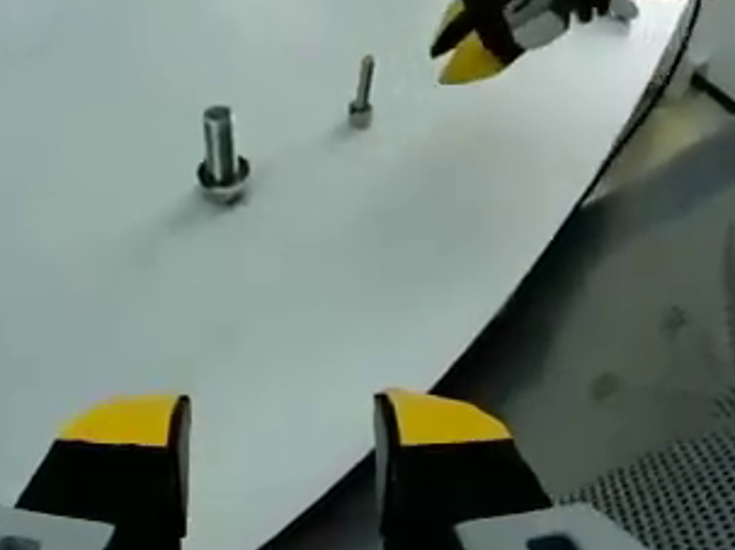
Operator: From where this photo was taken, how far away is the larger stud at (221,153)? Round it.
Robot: 30 centimetres
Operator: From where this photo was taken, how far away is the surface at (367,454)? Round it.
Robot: 27 centimetres
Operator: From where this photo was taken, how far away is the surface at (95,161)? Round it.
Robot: 33 centimetres
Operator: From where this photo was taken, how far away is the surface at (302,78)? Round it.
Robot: 41 centimetres
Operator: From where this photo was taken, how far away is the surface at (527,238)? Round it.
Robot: 36 centimetres
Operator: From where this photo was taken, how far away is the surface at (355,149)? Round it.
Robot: 38 centimetres
